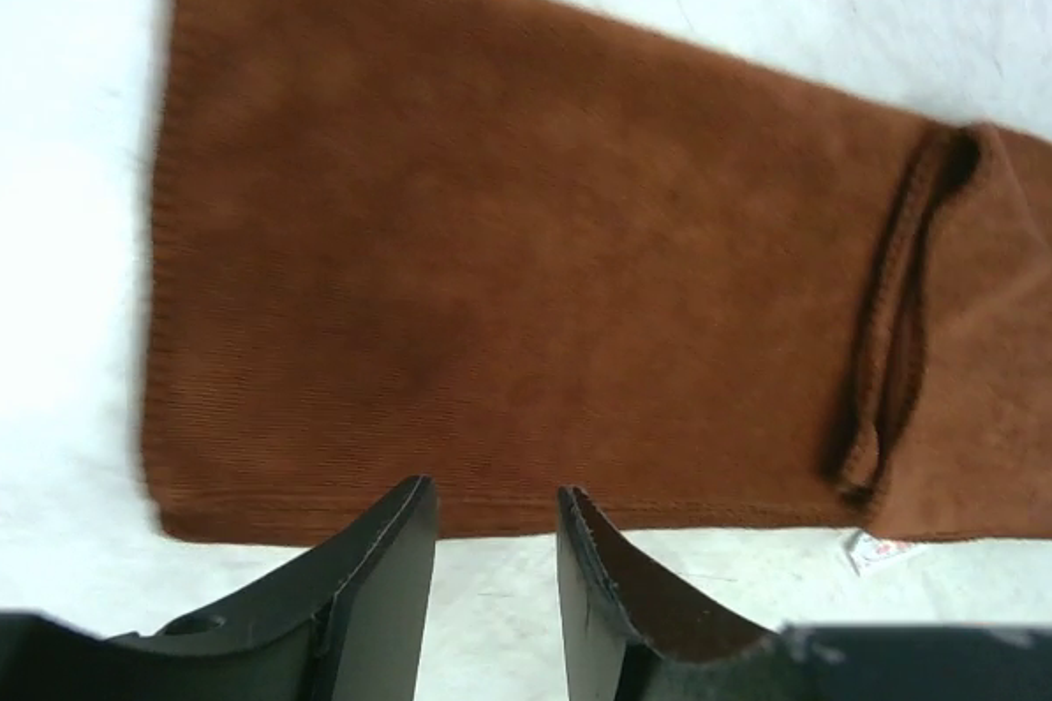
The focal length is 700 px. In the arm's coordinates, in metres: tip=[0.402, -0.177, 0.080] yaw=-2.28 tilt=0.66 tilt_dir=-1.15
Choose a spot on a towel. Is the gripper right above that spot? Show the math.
Towel: pixel (538, 287)
Going straight down, the gripper lands at: (435, 417)
Offset right in the picture ~ 0.031 m
Offset up in the picture ~ 0.037 m
Picture right, in the arm's axes = (cos(yaw), sin(yaw)) = (cos(-2.28), sin(-2.28)) = (-0.651, -0.759)
Picture up, in the arm's axes = (-sin(yaw), cos(yaw)) = (0.759, -0.651)
Move = offset right * picture right + offset up * picture up = 0.031 * (-0.651, -0.759) + 0.037 * (0.759, -0.651) = (0.008, -0.048) m
Target = tip + move = (0.402, -0.177) + (0.008, -0.048) = (0.410, -0.225) m
Distance to move = sqrt(0.008**2 + (-0.048)**2) = 0.049 m
Lined up (within 0.02 m)? 0.049 >= 0.02, so no
